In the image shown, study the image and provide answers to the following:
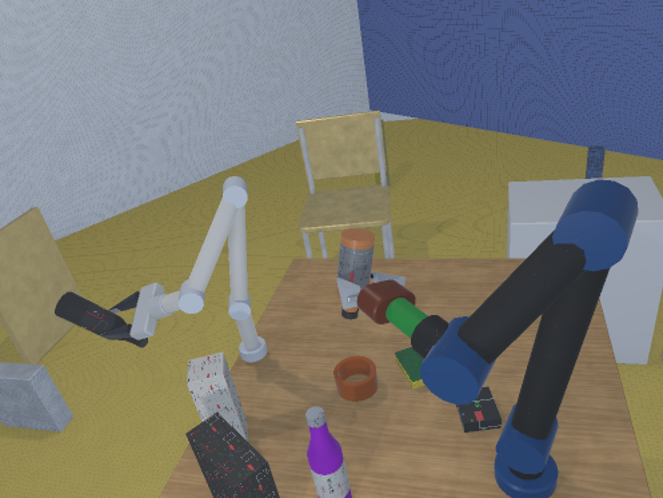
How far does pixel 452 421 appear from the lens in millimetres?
1092

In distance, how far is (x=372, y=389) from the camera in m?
1.181

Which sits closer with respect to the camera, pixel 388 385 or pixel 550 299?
pixel 550 299

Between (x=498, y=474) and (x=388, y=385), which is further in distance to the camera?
(x=388, y=385)

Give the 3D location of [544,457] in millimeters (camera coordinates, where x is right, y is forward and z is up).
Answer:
(341, 851, -333)

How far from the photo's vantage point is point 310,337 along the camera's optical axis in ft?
4.593

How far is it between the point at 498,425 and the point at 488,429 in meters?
0.020

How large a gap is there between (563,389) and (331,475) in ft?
1.310

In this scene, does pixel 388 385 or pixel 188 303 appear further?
pixel 388 385

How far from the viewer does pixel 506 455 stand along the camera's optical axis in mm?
891

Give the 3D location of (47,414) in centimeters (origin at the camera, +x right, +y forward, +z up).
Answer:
(-119.1, 222.4, -69.4)

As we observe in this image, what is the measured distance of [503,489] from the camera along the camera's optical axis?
0.932m

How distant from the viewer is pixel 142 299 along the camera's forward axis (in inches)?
47.72

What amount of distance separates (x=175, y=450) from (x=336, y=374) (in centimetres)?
121.1

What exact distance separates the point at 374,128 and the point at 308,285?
1.312 m

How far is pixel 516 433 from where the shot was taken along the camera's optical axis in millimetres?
867

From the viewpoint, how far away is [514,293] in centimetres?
67.0
